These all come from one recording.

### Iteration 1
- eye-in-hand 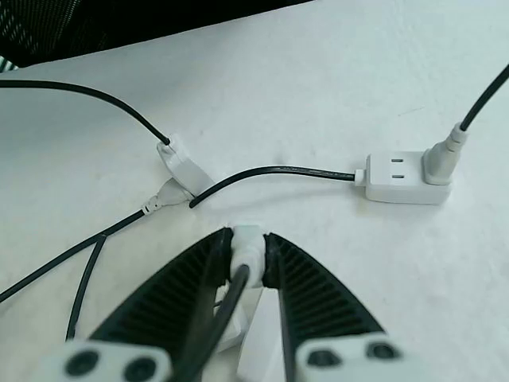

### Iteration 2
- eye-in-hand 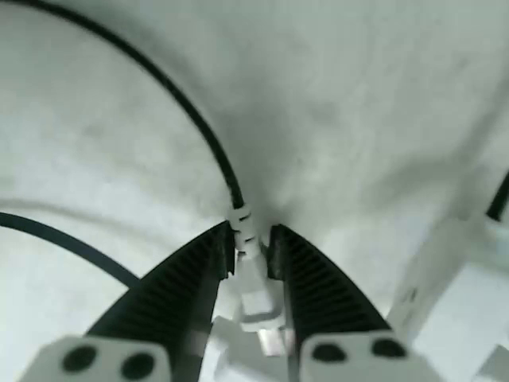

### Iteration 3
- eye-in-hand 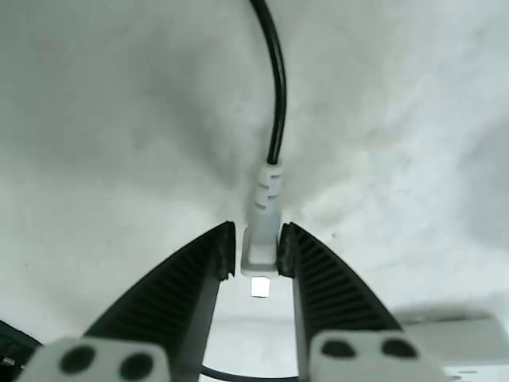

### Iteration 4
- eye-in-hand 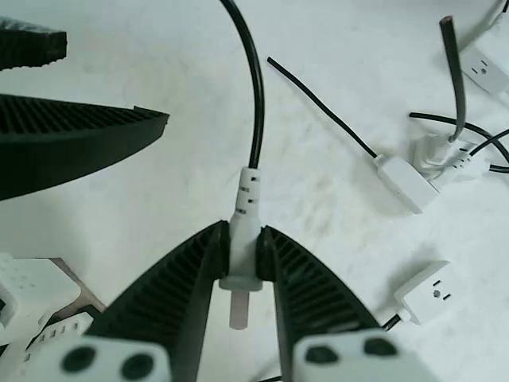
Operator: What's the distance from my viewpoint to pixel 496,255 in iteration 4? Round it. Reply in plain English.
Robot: I'd estimate 29 cm.
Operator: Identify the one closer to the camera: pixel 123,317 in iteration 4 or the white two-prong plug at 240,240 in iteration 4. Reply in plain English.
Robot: Pixel 123,317 in iteration 4 is closest.
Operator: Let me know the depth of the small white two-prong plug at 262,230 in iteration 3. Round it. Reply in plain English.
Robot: That's 13 cm.
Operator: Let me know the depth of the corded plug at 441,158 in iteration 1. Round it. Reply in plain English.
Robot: It's 21 cm away.
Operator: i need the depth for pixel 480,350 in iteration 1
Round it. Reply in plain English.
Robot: Depth: 18 cm.
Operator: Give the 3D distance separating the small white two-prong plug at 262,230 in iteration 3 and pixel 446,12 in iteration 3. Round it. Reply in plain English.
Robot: ~8 cm
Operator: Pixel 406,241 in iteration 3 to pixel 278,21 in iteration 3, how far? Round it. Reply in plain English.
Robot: Best guess: 9 cm.
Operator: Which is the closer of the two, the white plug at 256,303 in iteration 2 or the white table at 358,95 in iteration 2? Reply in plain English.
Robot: The white table.
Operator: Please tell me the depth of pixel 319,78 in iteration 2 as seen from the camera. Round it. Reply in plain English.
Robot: Maybe 10 cm.
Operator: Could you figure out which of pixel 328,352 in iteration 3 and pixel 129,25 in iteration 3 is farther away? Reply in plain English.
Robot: It's pixel 129,25 in iteration 3.
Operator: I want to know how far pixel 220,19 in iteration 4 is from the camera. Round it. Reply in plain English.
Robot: 35 cm.
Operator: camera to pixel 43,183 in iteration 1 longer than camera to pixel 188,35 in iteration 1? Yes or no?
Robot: No.
